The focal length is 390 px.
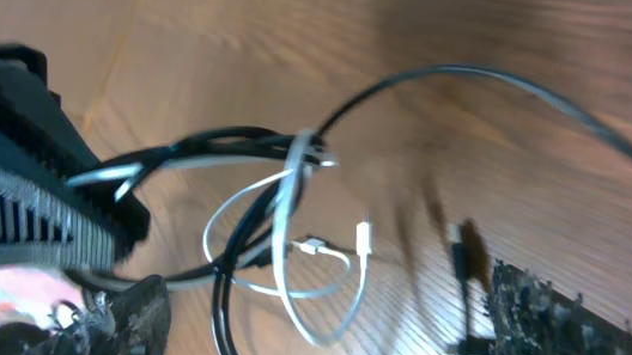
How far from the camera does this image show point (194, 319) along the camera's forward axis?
0.421 m

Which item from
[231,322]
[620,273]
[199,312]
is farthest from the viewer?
[199,312]

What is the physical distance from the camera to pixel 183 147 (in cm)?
13.4

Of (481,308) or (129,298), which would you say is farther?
(481,308)

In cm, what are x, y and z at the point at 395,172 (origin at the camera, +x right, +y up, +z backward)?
(5.8, 0.4, -28.1)

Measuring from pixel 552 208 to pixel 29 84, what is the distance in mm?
250

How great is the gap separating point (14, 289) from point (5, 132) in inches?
41.07

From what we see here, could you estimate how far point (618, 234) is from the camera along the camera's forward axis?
186mm

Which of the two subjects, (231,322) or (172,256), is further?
(172,256)

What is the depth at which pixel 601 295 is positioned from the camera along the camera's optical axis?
185 mm

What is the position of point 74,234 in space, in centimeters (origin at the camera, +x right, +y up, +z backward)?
(-7.9, -1.9, -12.8)

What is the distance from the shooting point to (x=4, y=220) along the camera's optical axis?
4.97 inches

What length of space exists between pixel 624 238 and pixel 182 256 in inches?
16.54

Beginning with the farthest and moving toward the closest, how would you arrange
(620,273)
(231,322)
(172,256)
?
(172,256) > (231,322) > (620,273)

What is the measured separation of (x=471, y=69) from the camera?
25.0 cm

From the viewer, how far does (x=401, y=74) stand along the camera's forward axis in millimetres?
291

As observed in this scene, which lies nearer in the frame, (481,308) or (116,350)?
(116,350)

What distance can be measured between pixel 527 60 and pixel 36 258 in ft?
0.865

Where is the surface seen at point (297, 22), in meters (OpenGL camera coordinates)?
(-0.019, 0.162, -0.402)

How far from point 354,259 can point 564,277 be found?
13.6 centimetres

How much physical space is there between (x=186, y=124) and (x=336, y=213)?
0.310 metres

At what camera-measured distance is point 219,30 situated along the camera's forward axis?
20.54 inches

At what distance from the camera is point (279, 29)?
1.384 feet
